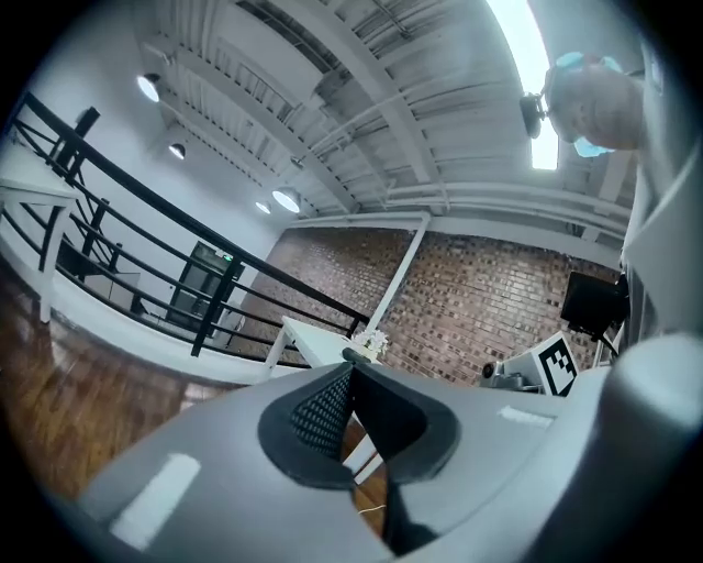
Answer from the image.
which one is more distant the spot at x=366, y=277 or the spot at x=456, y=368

The spot at x=366, y=277.

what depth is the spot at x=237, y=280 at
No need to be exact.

5.1 m.

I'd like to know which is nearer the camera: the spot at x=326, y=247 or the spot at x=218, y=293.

The spot at x=218, y=293.

